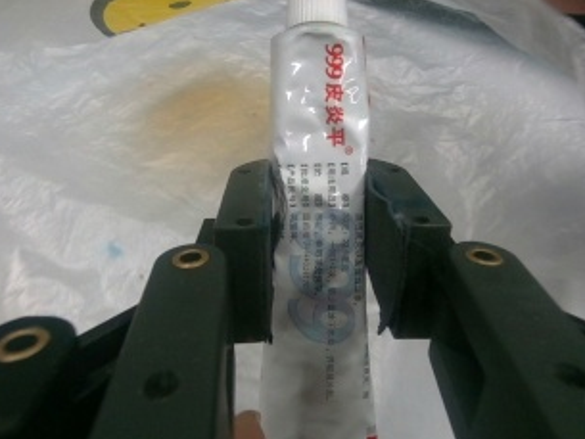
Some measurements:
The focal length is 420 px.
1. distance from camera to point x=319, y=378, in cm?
9.4 cm
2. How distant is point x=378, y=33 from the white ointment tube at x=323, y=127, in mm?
294 mm
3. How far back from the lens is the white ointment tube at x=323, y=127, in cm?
10.2 cm
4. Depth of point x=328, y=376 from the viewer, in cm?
9.4 cm
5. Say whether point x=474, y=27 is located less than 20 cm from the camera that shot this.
no
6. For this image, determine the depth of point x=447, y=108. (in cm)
29.7 cm
